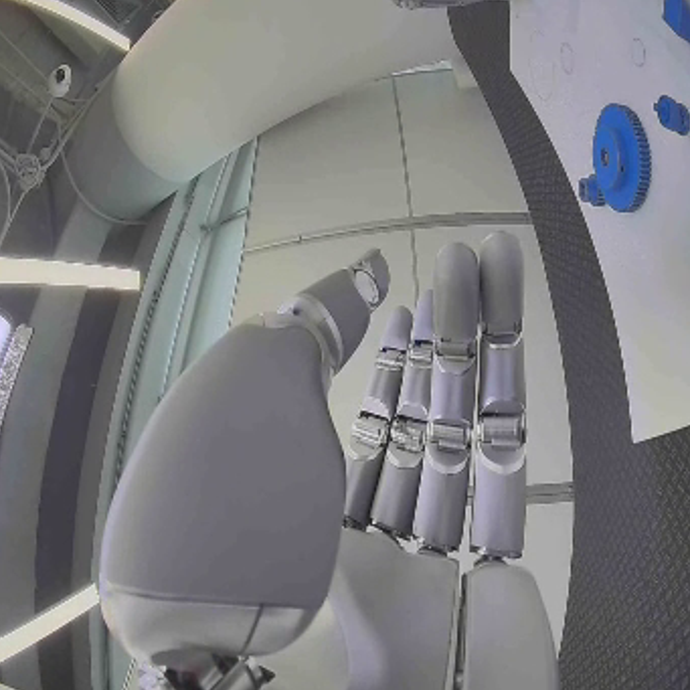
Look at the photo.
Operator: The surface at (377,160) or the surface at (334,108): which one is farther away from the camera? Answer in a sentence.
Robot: For the surface at (377,160) versus the surface at (334,108), the deeper object is the surface at (334,108).
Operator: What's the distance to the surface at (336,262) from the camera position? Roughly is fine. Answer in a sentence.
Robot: The camera is separated from the surface at (336,262) by 1.2 m.
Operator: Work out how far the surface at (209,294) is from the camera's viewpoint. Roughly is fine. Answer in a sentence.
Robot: In camera coordinates, the surface at (209,294) has a depth of 1.9 m.
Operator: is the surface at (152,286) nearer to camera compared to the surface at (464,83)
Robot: no
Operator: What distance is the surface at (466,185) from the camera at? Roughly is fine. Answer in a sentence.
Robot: Seen from the camera, the surface at (466,185) lies at a depth of 1.1 m.
